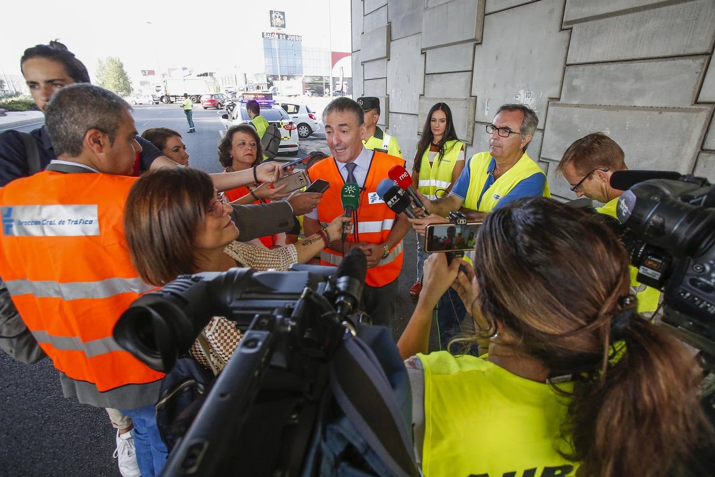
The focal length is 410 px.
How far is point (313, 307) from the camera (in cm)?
64.1
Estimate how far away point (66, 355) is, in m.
1.278
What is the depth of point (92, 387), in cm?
130.8
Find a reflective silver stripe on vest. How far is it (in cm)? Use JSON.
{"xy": [78, 288], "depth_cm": 117.4}
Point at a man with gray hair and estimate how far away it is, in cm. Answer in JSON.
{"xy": [489, 190], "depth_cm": 217.9}
